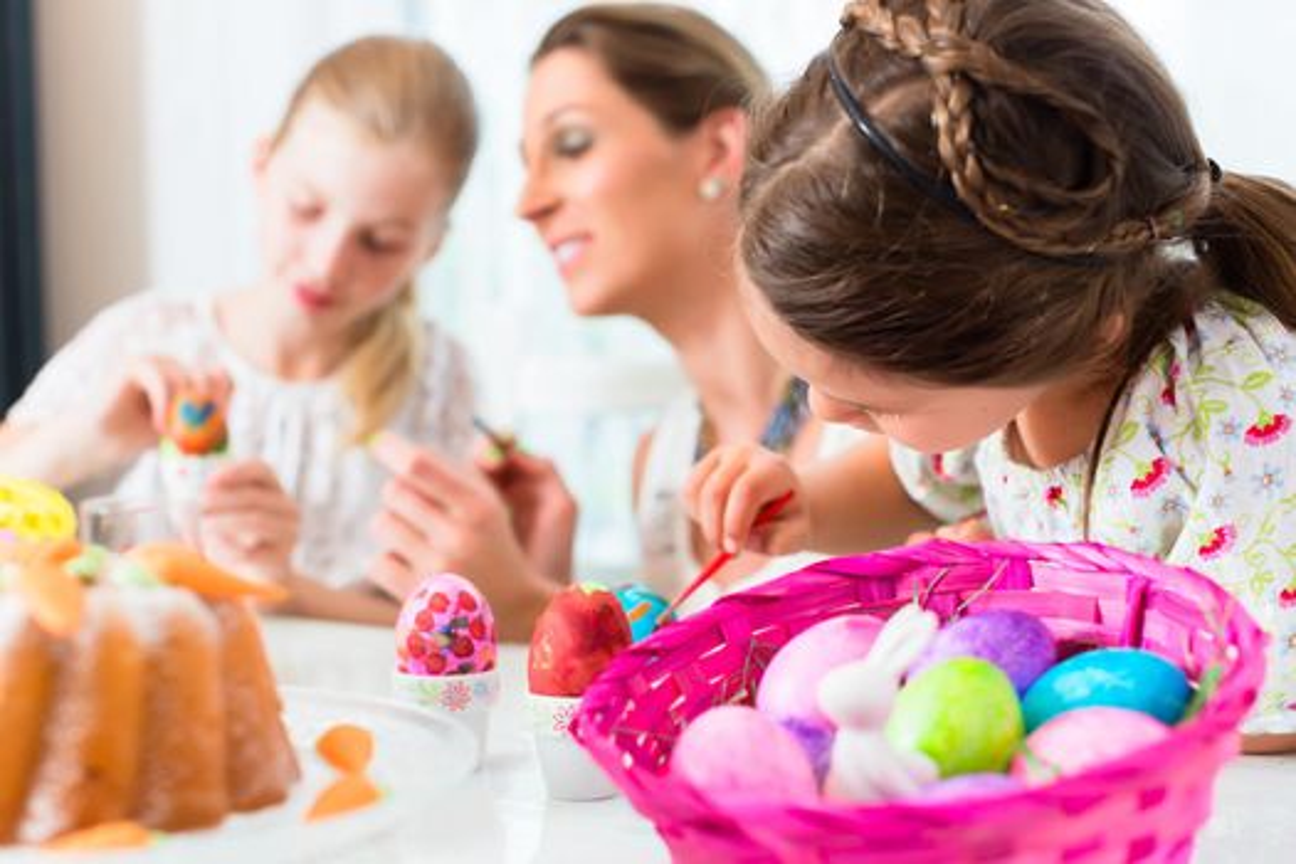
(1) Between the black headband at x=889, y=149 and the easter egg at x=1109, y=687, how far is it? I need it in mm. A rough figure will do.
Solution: approx 241 millimeters
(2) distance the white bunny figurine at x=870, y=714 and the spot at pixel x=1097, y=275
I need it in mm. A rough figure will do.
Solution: 285 millimeters
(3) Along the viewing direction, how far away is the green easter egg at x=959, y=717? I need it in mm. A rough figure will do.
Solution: Roughly 877 millimeters from the viewpoint.
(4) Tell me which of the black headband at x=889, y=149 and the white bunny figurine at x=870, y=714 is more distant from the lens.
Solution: the black headband
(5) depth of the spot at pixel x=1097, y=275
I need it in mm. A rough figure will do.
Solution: Around 1056 millimeters.
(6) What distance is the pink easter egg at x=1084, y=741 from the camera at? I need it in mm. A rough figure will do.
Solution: It's about 868 millimeters away.
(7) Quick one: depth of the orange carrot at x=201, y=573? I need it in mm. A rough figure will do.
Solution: That's 936 millimeters.
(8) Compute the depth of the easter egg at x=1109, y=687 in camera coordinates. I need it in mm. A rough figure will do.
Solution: 901 millimeters.
